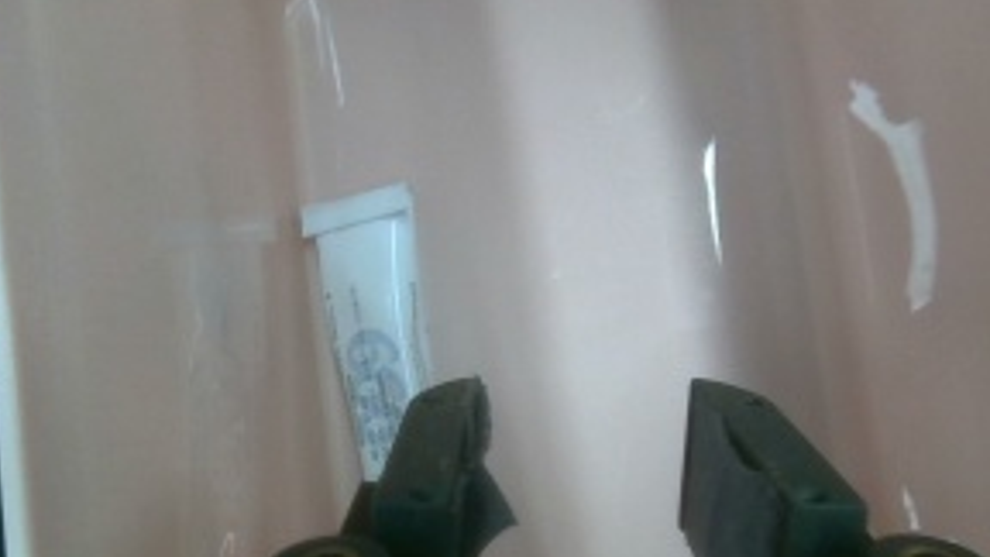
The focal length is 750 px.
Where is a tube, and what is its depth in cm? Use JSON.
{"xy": [369, 328], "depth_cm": 19.3}
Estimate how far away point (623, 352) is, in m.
0.210
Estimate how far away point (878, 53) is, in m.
0.190
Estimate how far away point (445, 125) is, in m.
0.209
